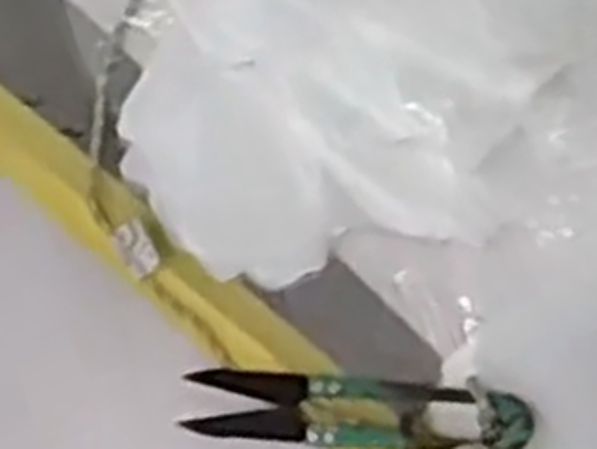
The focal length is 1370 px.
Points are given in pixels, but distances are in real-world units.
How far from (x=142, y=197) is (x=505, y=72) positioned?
0.127 meters

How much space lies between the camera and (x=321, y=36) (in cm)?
45.5

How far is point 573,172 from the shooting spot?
442 millimetres

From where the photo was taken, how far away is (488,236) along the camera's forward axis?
44.2cm

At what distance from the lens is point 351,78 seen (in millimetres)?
450

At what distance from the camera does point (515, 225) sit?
1.449 feet

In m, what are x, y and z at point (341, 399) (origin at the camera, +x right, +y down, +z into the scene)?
(0.014, 0.054, 0.433)

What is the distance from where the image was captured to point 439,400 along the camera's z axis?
433 mm

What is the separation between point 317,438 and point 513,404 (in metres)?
0.061

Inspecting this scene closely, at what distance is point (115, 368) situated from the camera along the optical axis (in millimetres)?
437

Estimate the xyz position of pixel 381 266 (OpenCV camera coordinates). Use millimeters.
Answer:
(27, 14, 454)

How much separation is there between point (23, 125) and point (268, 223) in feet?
0.300

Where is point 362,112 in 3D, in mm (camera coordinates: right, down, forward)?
(21, -37, 448)

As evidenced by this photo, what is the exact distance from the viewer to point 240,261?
45.0 cm

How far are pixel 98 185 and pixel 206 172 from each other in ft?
0.119

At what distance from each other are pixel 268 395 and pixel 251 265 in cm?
4.3

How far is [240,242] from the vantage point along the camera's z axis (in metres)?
0.452

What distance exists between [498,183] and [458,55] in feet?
0.143
